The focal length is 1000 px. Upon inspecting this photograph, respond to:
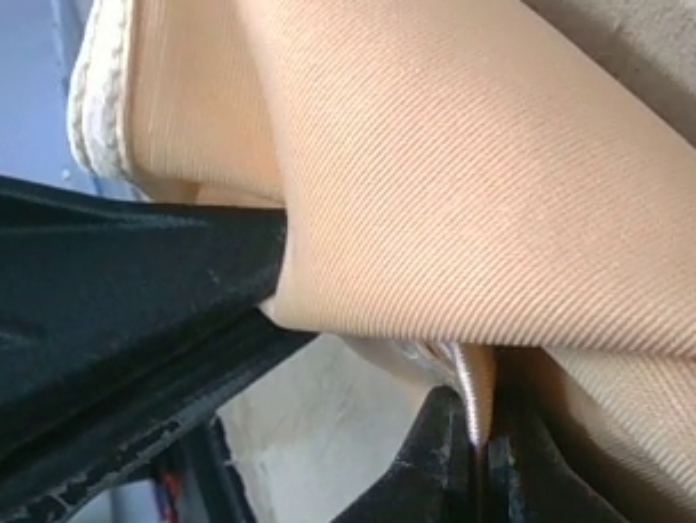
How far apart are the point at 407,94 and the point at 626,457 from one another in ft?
0.15

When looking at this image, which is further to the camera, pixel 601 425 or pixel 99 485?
pixel 99 485

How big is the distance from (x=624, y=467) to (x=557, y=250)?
0.088 ft

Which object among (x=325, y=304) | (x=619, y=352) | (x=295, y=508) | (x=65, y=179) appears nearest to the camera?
(x=619, y=352)

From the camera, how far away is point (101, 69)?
0.13m

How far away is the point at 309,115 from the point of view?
0.12m

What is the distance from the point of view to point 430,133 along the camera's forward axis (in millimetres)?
105

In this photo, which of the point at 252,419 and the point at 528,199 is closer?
the point at 528,199

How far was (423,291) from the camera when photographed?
104mm

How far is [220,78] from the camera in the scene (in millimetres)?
133

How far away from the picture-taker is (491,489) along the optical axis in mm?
103

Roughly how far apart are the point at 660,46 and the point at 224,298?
0.200 ft

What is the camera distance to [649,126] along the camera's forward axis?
0.10 metres

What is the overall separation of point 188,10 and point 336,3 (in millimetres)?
25

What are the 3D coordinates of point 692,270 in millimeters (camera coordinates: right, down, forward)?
(31, 1, 87)

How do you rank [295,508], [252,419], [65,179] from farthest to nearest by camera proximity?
[65,179] → [252,419] → [295,508]

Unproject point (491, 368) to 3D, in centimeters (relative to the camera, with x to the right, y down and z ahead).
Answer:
(1.8, 1.4, 12.5)

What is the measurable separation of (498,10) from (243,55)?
3.6cm

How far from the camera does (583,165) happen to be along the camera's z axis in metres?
0.10

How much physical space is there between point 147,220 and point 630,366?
75 millimetres

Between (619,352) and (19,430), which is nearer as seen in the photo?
(619,352)

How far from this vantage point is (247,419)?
1.178 ft

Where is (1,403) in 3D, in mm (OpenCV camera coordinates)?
(-40, 17, 121)
